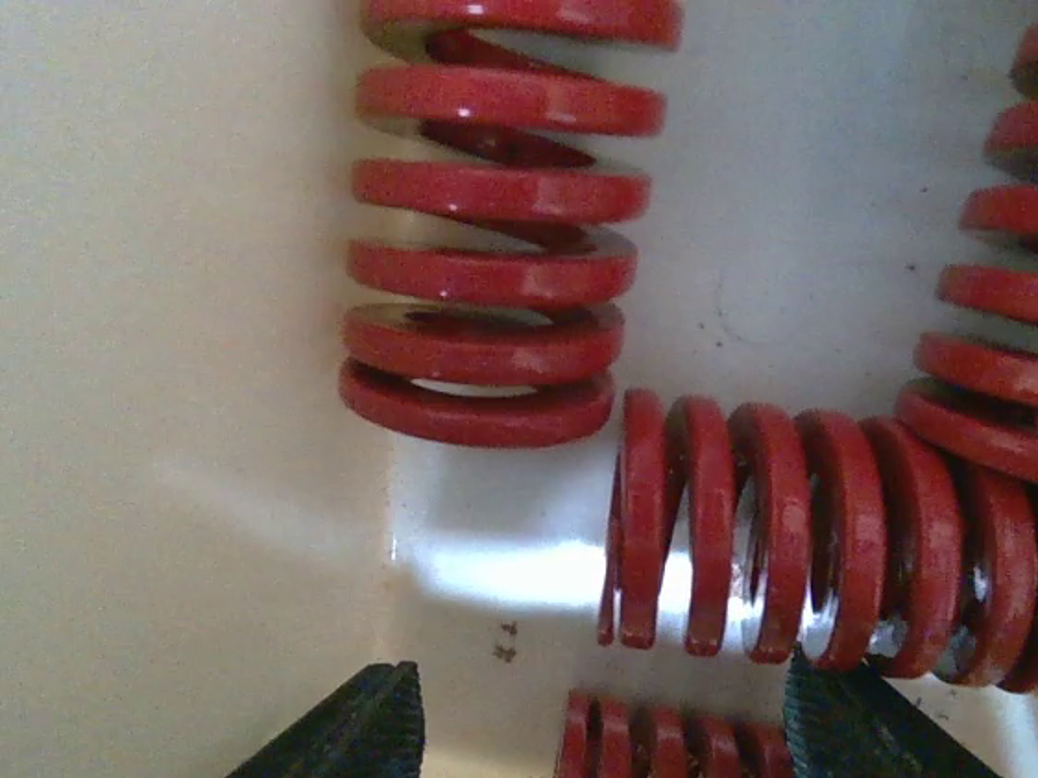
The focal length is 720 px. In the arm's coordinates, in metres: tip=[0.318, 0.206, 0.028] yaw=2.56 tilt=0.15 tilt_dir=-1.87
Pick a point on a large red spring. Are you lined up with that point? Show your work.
Large red spring: at (917, 559)
Where the gripper would land: (598, 618)
Offset right in the picture ≈ 0.035 m
Offset up in the picture ≈ 0.024 m
Picture right, in the arm's axes = (cos(yaw), sin(yaw)) = (cos(2.56), sin(2.56)) = (-0.836, 0.549)
Picture up, in the arm's axes = (-sin(yaw), cos(yaw)) = (-0.549, -0.836)
Move = offset right × picture right + offset up × picture up = 0.035 × (-0.836, 0.549) + 0.024 × (-0.549, -0.836) = (-0.042, -0.001) m
Goal = tip + move = (0.318, 0.206) + (-0.042, -0.001) = (0.276, 0.205) m
Distance to move = √((-0.042)² + (-0.001)²) = 0.042 m
Lined up (within 0.02 m)? 0.042 ≥ 0.02, so no
